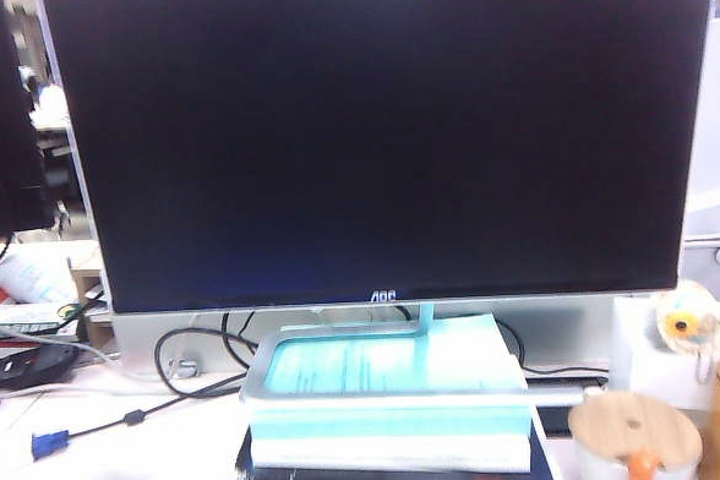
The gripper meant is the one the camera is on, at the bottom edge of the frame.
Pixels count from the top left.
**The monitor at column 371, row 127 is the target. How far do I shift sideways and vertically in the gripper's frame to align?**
0.026 metres right; 0.079 metres down.

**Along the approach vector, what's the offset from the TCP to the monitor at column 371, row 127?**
0.392 metres.

